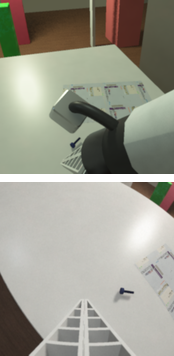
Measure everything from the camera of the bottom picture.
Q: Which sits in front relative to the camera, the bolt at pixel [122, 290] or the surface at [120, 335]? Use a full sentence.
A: Of the bolt at pixel [122, 290] and the surface at [120, 335], the one in front from the camera's view is the surface at [120, 335].
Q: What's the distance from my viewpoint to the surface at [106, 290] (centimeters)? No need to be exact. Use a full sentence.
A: Looking through the camera, the surface at [106, 290] is about 25 centimeters away.
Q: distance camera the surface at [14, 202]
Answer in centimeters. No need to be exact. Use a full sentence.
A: The z-distance from the camera to the surface at [14, 202] is 37 centimeters.
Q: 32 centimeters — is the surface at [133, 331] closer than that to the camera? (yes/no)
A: yes
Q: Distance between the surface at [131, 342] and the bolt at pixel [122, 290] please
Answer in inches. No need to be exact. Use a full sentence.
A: In the real scene, the surface at [131, 342] and the bolt at pixel [122, 290] are separated by 4 inches, point to point.
